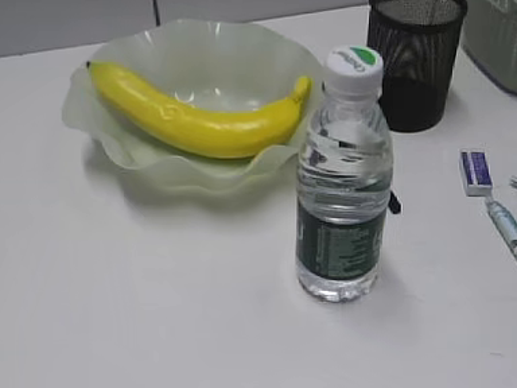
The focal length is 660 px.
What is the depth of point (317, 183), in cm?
37.4
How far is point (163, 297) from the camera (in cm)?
45.3
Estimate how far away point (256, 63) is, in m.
0.605
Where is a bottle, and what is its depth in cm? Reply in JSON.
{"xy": [343, 212], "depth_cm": 38.6}
